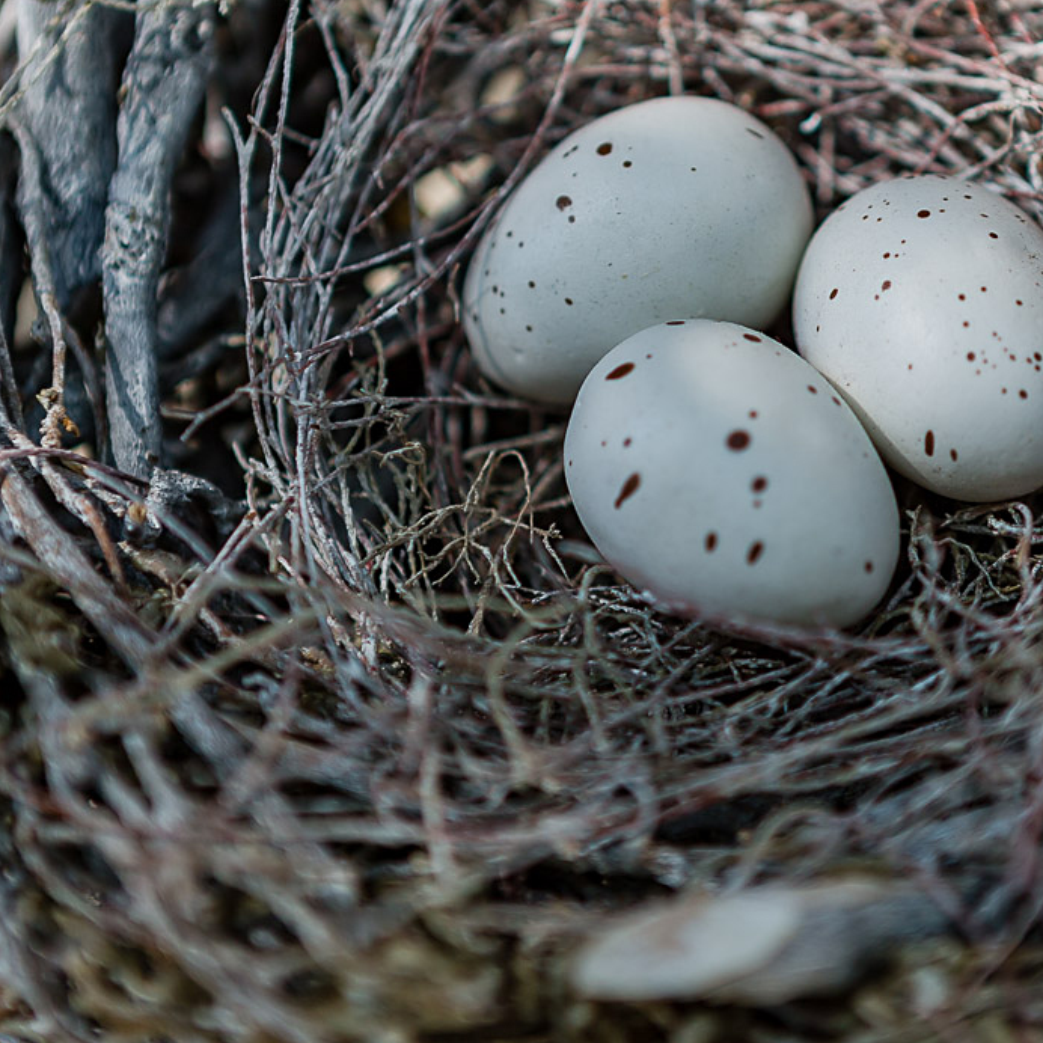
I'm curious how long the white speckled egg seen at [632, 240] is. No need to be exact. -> Around 3cm.
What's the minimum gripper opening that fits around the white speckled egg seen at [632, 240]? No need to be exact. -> Around 2cm.
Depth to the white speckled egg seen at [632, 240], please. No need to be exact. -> Around 13cm.
